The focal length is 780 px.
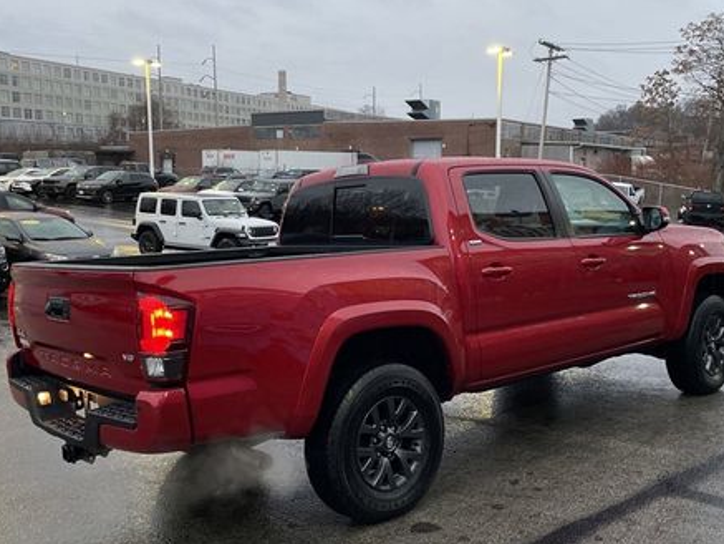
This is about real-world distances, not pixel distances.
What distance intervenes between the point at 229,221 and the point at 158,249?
8.72 feet

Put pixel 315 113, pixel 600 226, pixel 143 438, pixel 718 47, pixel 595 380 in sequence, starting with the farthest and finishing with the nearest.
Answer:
pixel 315 113, pixel 718 47, pixel 595 380, pixel 600 226, pixel 143 438

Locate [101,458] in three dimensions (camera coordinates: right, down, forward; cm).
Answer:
(-176, 126, 537)

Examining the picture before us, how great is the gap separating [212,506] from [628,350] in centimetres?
324

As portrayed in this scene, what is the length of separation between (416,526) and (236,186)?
109 ft

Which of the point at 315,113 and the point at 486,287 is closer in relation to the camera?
the point at 486,287

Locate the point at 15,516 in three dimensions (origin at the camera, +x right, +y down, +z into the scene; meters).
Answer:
(-1.92, 1.35, 4.42)

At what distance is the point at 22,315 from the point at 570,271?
3416 mm

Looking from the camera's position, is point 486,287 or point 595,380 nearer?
point 486,287

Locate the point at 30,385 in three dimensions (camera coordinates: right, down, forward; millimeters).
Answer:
(-1843, 631, 4427)

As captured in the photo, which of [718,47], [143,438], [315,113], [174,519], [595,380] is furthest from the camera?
[315,113]

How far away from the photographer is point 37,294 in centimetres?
433

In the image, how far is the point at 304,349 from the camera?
387 centimetres

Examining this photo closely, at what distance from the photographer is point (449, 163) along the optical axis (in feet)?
16.0

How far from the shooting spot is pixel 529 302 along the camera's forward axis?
194 inches

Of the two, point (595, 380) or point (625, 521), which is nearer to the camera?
point (625, 521)

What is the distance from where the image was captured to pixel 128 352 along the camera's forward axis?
3.64m

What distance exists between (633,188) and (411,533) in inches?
1854

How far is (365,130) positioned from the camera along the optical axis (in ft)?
217

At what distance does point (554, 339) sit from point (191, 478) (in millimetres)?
2496

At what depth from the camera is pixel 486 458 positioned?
5.21 m

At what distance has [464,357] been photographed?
15.1 feet

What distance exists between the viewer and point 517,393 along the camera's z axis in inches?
270
